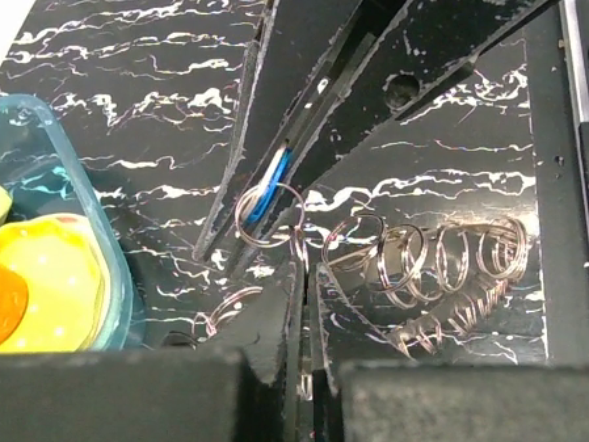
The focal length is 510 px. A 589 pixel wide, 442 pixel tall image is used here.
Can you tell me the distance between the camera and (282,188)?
139 mm

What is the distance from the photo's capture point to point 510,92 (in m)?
0.486

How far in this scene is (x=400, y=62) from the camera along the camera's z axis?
11.3cm

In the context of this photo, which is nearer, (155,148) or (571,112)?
(571,112)

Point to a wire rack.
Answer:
[454,312]

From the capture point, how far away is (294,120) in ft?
0.426

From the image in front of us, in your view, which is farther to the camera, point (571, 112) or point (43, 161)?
point (43, 161)

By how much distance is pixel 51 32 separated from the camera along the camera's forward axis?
0.749 m

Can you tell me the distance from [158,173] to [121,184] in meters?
0.044

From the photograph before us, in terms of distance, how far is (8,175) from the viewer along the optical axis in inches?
24.63

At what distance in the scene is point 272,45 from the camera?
119 millimetres

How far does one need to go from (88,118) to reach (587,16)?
1.875 ft

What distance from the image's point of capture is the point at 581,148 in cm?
44.0

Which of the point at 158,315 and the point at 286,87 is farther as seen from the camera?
the point at 158,315

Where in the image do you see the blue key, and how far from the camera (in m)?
(273, 182), 0.138 m

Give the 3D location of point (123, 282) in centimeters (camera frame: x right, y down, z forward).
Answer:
(-13.5, 4.9, 41.3)

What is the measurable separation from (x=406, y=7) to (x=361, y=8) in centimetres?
1.2

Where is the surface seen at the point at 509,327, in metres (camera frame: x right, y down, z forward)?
(0.167, 0.083, 0.390)

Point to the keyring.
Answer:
[421, 259]

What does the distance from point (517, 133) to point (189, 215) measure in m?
0.329
